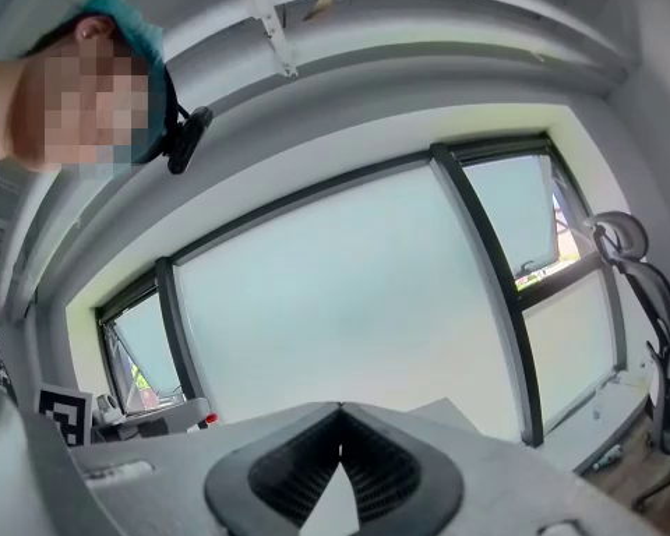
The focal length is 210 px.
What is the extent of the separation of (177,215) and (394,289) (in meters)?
1.050

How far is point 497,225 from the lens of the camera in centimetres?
104.2

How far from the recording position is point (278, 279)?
1037 millimetres

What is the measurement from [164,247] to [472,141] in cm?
176.6

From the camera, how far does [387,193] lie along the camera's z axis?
3.487 feet

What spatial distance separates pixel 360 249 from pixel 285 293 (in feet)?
1.403

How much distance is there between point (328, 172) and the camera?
0.982 metres

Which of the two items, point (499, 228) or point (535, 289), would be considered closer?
point (535, 289)

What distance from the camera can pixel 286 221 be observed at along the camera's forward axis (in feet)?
3.601

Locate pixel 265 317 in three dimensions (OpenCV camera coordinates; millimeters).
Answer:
(-348, 242, 1008)

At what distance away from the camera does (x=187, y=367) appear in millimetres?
921

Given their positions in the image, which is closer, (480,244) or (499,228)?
(480,244)

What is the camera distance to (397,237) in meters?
1.009

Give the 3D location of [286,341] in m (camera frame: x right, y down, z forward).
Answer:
(-0.237, 0.353, 0.972)

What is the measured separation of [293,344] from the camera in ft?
3.165

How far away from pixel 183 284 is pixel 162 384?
787 mm

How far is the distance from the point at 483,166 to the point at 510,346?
1.032 metres

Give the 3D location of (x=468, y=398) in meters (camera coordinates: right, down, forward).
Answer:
(0.659, 0.626, 0.804)

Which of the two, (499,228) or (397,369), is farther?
(499,228)

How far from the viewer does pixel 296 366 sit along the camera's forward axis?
941 millimetres

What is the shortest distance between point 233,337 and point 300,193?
81.3 centimetres
